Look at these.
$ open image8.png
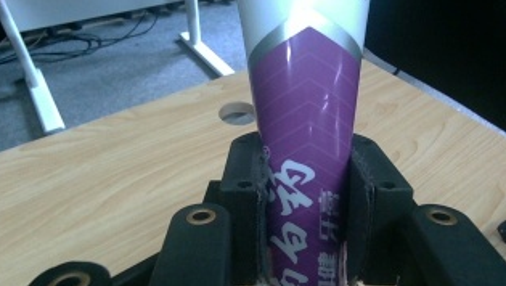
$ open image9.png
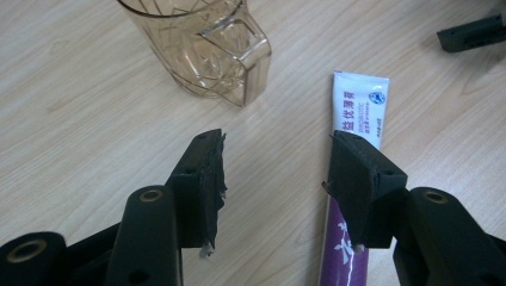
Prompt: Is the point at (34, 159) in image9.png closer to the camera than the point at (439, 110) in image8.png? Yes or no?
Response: Yes.

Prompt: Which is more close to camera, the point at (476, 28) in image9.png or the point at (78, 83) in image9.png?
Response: The point at (476, 28) in image9.png.

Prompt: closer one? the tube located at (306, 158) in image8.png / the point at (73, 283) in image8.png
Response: The point at (73, 283) in image8.png.

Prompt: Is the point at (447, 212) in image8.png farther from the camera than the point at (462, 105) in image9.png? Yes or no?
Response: No.

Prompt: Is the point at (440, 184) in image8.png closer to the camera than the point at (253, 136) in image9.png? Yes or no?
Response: No.

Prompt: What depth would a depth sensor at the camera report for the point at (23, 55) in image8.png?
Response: 145.3cm.

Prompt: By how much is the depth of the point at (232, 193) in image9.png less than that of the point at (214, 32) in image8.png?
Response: 182.9cm.

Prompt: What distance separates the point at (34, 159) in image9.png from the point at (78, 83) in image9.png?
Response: 7.6cm.

